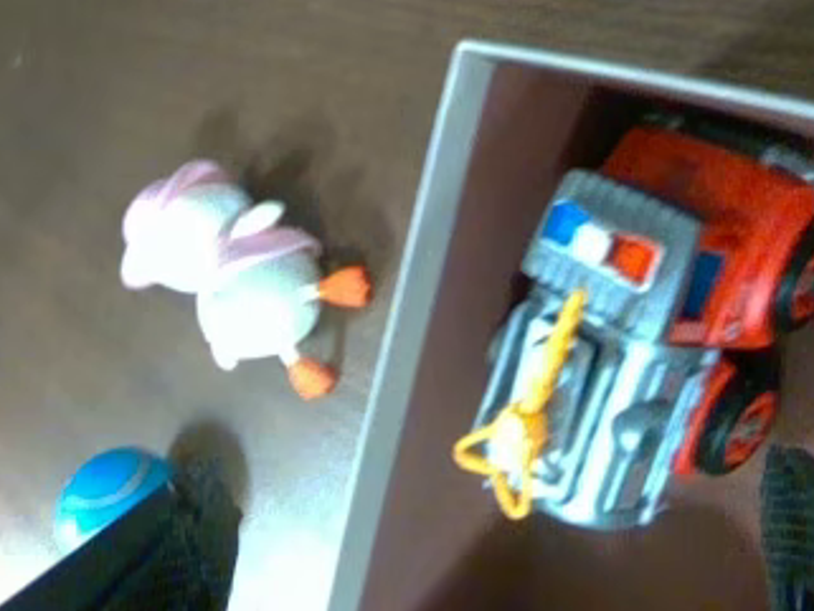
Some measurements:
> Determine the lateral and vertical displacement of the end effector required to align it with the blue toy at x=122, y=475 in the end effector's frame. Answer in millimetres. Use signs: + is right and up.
[-173, -217]
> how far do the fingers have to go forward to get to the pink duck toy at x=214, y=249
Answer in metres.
0.245
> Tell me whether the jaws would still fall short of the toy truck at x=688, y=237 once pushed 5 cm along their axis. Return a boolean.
true
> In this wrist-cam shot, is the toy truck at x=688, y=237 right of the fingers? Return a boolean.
true
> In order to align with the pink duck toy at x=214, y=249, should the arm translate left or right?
left
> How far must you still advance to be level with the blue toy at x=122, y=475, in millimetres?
233
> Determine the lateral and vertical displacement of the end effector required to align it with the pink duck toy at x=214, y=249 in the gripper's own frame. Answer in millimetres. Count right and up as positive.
[-115, -99]
